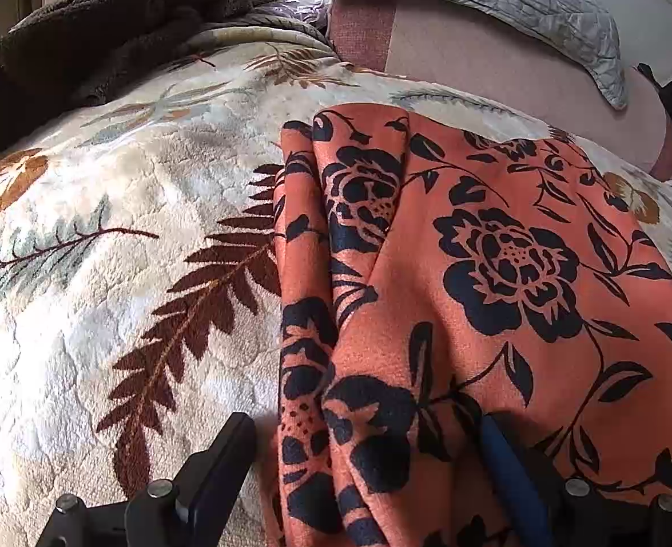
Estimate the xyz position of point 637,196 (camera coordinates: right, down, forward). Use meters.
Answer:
(0.424, -0.133, 0.357)

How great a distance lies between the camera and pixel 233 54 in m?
0.351

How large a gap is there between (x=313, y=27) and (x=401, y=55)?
0.453 feet

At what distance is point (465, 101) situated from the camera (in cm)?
41.0

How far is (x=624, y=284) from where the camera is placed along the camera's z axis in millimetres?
108

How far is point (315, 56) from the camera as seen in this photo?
0.412 meters

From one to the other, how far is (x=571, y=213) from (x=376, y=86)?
1.007ft

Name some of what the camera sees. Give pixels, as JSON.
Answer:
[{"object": "leaf-patterned bed blanket", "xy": [79, 303]}]

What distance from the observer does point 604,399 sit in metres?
0.081

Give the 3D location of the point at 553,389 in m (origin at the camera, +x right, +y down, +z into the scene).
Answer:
(0.063, 0.032, 0.084)

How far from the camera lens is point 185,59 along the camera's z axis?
34.1cm

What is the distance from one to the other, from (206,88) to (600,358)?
349 millimetres

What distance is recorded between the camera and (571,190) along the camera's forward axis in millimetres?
149

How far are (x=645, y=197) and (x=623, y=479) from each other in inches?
20.55

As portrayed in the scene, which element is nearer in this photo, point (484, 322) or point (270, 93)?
point (484, 322)

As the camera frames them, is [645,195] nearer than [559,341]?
No

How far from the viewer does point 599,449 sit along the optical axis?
0.243 ft

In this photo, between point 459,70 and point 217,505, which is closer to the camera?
point 217,505
